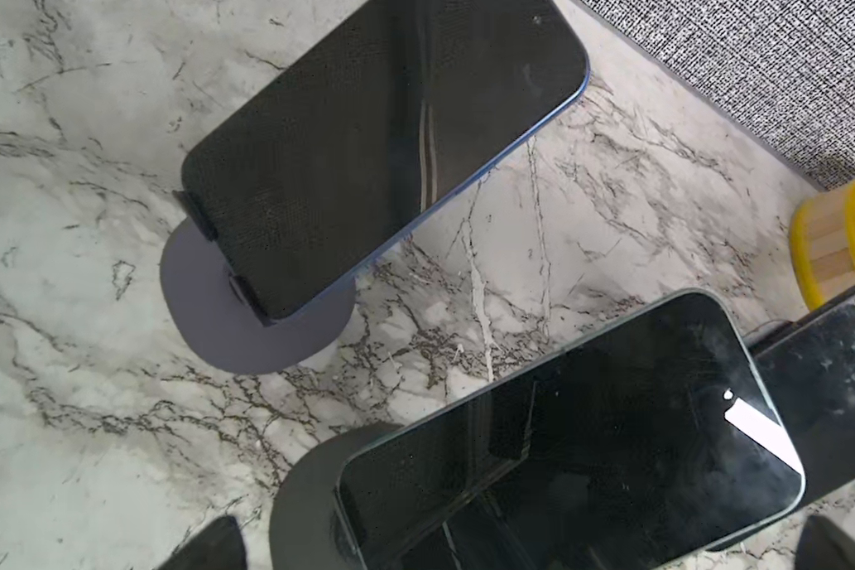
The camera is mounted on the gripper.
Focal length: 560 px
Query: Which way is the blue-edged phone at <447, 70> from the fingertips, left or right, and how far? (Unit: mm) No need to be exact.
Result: left 22
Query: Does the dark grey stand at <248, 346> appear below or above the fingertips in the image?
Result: above
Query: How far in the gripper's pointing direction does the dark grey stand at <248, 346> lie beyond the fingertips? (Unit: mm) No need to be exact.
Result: 137
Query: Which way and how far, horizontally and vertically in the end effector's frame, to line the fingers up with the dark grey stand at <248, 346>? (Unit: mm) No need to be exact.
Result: left 118, then down 70
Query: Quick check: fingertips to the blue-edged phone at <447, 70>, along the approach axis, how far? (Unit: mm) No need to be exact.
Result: 129
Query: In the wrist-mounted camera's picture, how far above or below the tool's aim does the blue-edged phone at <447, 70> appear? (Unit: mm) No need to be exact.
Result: up 47
